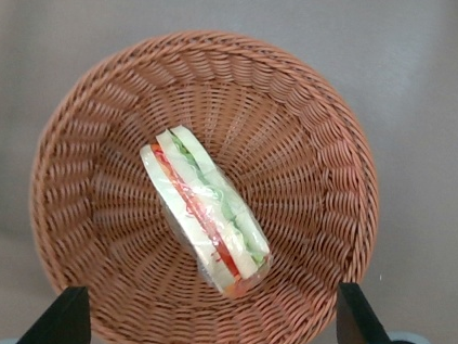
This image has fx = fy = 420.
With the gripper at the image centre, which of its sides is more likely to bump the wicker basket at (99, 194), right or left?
Left
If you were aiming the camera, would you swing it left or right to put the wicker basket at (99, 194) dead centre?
Left
